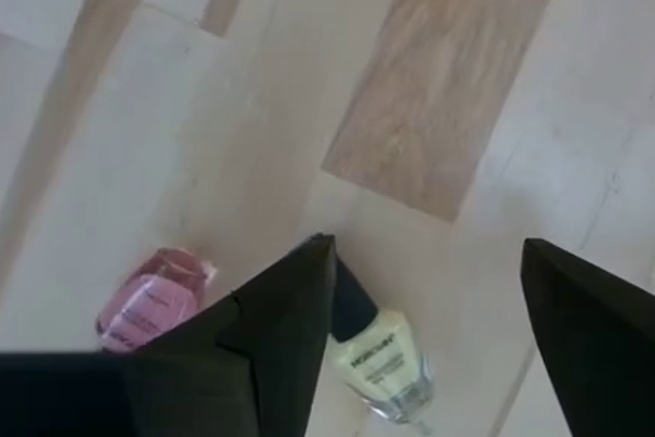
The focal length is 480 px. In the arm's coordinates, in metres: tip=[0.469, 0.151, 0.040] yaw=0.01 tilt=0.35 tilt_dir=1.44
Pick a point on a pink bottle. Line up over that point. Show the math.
Pink bottle: at (152, 299)
Going straight down, the gripper lands at: (411, 232)
Gap right in the picture ≈ -0.075 m
Gap up in the picture ≈ -0.017 m
Picture right, in the arm's axes = (cos(yaw), sin(yaw)) = (cos(0.01), sin(0.01)) = (1.000, 0.010)
Picture up, in the arm's axes = (-sin(yaw), cos(yaw)) = (-0.010, 1.000)
Move = gap right * picture right + gap up * picture up = -0.075 * (1.000, 0.010) + (-0.017) * (-0.010, 1.000) = (-0.075, -0.018) m
New position = tip + move = (0.469, 0.151) + (-0.075, -0.018) = (0.394, 0.133) m
Distance to move = sqrt((-0.075)^2 + (-0.018)^2) = 0.077 m
Lined up to begin with (within 0.02 m)? 0.077 >= 0.02, so no
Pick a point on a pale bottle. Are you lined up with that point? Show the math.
Pale bottle: at (383, 358)
Going straight down, the gripper lands at: (411, 232)
Gap right in the picture ≈ -0.008 m
Gap up in the picture ≈ -0.038 m
Picture right, in the arm's axes = (cos(yaw), sin(yaw)) = (cos(0.01), sin(0.01)) = (1.000, 0.010)
Picture up, in the arm's axes = (-sin(yaw), cos(yaw)) = (-0.010, 1.000)
Move = gap right * picture right + gap up * picture up = -0.008 * (1.000, 0.010) + (-0.038) * (-0.010, 1.000) = (-0.008, -0.038) m
New position = tip + move = (0.469, 0.151) + (-0.008, -0.038) = (0.461, 0.113) m
Distance to move = sqrt((-0.008)^2 + (-0.038)^2) = 0.039 m
Lined up (within 0.02 m)? 0.039 >= 0.02, so no
